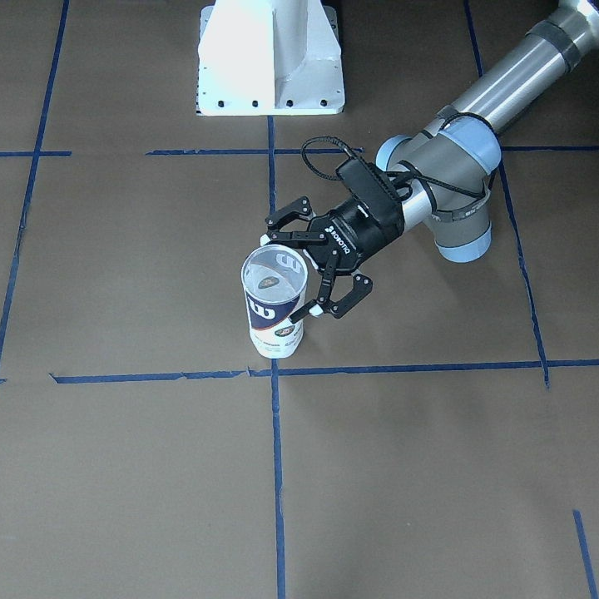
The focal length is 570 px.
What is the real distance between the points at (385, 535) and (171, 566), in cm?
27.6
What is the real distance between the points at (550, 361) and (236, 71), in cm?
73.7
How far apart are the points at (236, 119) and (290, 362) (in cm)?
46.3
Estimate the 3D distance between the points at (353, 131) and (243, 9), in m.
0.27
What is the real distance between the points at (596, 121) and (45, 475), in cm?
108.9
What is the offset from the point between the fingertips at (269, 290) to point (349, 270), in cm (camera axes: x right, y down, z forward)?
9.5, -2.3, -1.1
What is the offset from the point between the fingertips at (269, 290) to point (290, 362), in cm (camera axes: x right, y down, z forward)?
1.9, 10.1, 15.2
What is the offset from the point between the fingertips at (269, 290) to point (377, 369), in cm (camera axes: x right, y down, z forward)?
14.6, 11.2, 15.6
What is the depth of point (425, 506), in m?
0.77
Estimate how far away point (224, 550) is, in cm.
73.6
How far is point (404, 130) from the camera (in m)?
1.03
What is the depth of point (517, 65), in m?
0.80
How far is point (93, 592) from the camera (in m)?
0.71
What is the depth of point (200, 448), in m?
0.79
